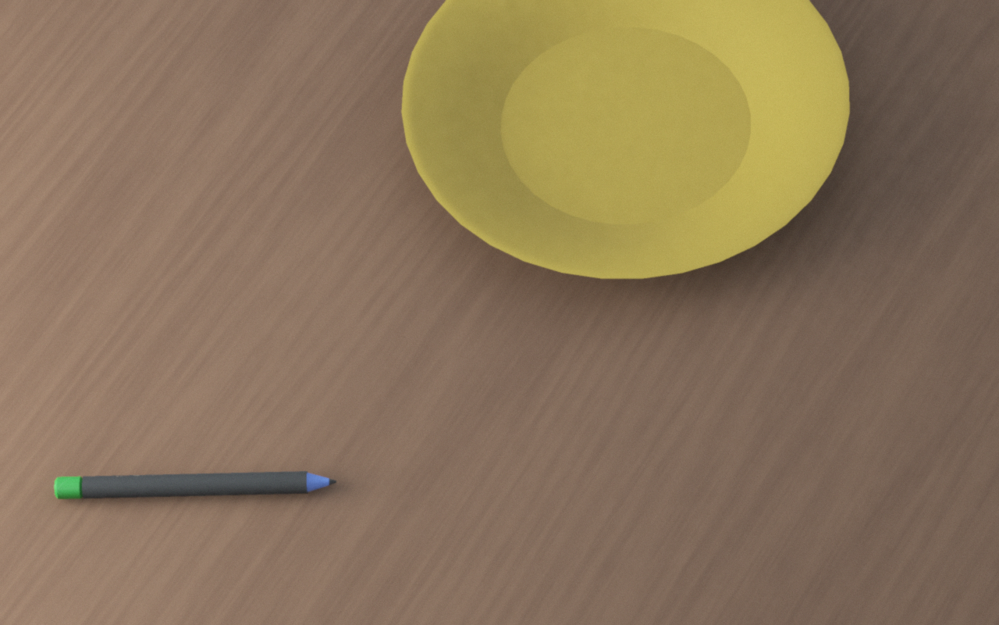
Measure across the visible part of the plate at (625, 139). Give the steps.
Actual size ≈ 16.6 cm
Edges: (406, 139), (844, 139)
Size in pixels = 844 - 406 = 438 px
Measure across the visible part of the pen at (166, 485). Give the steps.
Actual size ≈ 10.1 cm
Edges: (54, 488), (335, 481)
Size in pixels = √((335 - 54)² + (488 - 481)²) = 281 px
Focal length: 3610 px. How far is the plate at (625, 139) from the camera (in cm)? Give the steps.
Depth = focal length · actual size / size in pixels = 3610 · 16.6 / 438 = 136.8 cm
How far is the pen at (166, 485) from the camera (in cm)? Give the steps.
Depth = focal length · actual size / size in pixels = 3610 · 10.1 / 281 = 129.8 cm
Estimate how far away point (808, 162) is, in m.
1.36
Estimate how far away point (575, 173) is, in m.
1.38
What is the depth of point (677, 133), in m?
1.39
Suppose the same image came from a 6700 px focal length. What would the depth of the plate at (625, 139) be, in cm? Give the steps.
Depth = focal length · actual size / size in pixels = 6700 · 16.6 / 438 = 253.9 cm
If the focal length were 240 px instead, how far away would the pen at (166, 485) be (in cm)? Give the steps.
Depth = focal length · actual size / size in pixels = 240 · 10.1 / 281 = 8.6 cm
